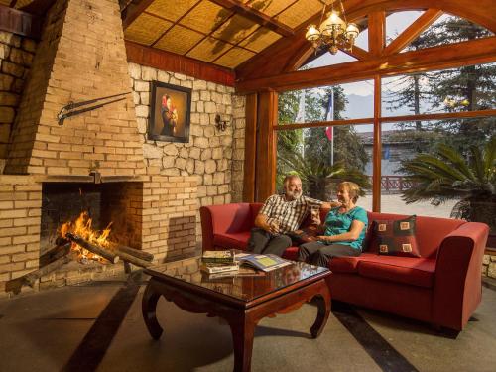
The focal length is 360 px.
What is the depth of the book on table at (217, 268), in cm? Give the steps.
Opposite edges: (200, 268), (239, 268)
Actual size: about 24.7 cm
Apparent size = 239 - 200 = 39 px
Distance = focal length * actual size / apparent size = 360 * 24.7 / 39 = 228.0 cm
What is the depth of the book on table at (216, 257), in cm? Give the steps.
Opposite edges: (202, 257), (234, 257)
Actual size: about 21.1 cm
Apparent size = 234 - 202 = 32 px
Distance = focal length * actual size / apparent size = 360 * 21.1 / 32 = 237.4 cm
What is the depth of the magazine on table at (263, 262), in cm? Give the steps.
Opposite edges: (235, 260), (291, 263)
Actual size: about 38.7 cm
Apparent size = sqrt((291 - 235)^2 + (263 - 260)^2) = 56 px
Distance = focal length * actual size / apparent size = 360 * 38.7 / 56 = 248.8 cm
